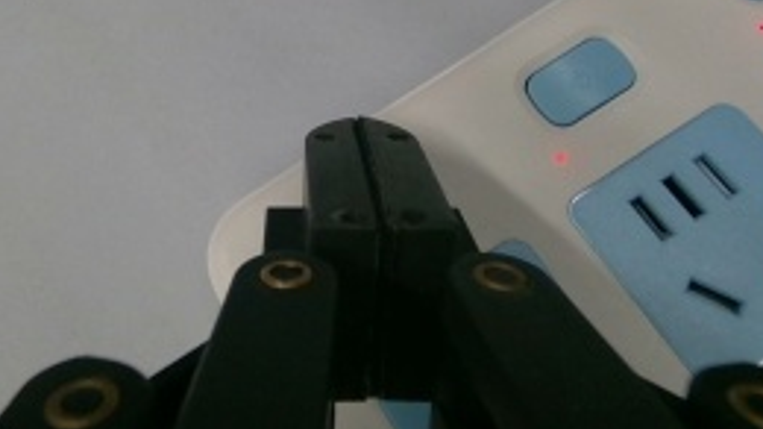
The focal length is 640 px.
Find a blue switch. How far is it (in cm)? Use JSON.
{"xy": [582, 77], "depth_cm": 11.1}
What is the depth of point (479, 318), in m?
0.063
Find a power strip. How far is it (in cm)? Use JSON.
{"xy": [696, 136], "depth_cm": 10.4}
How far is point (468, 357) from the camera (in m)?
0.062
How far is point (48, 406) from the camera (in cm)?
5.5
